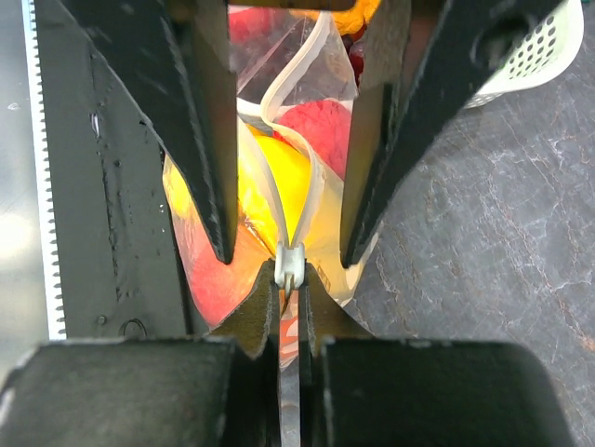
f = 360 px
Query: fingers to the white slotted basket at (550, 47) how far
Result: Close to 362 mm.
